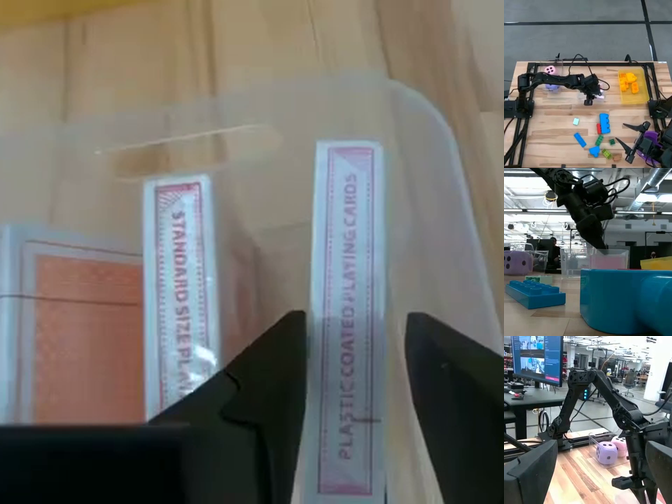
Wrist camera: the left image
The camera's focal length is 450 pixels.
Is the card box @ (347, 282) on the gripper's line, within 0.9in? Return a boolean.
true
